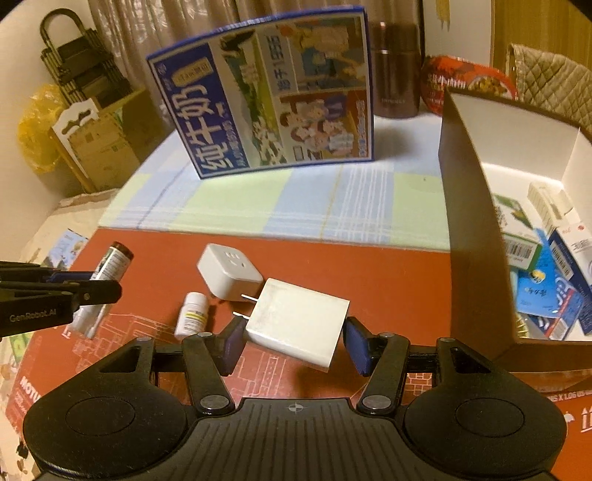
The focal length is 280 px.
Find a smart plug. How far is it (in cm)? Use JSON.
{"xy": [229, 272], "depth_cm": 23.9}
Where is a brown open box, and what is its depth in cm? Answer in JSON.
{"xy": [470, 222], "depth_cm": 19.1}
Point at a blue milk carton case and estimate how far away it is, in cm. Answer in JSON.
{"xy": [273, 96], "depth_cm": 30.8}
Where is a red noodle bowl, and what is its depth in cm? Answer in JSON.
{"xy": [462, 80], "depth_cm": 36.9}
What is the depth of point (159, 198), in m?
0.424
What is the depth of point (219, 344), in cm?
10.0
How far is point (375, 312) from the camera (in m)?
0.241
